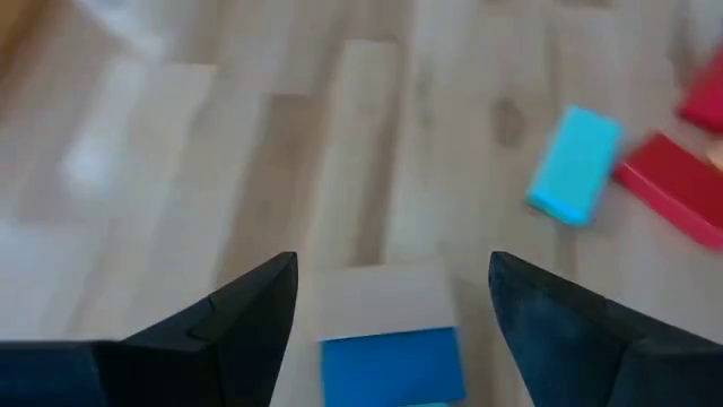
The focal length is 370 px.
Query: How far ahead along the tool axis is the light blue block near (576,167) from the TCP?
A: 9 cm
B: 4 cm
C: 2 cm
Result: A
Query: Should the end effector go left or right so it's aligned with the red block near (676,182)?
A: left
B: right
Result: B
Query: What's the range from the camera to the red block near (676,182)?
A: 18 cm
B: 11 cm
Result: A
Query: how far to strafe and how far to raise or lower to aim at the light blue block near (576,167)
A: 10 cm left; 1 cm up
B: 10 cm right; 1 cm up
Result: B
